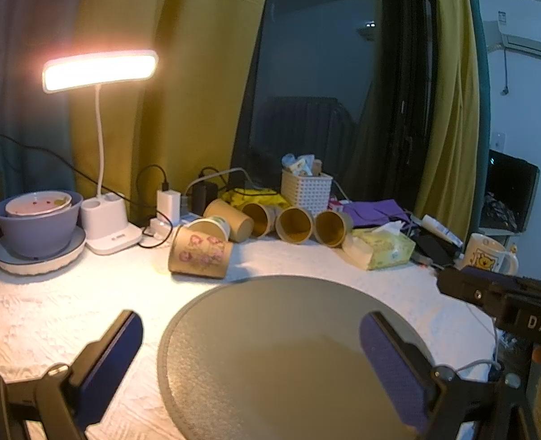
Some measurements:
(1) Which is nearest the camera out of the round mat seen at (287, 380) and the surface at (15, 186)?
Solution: The round mat seen at (287, 380)
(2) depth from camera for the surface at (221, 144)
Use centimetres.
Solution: 57.3 centimetres
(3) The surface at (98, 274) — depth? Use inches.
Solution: 13.4 inches
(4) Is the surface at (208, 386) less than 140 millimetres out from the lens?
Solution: No
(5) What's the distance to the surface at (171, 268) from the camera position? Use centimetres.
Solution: 36.3 centimetres
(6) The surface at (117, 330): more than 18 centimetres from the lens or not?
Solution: No
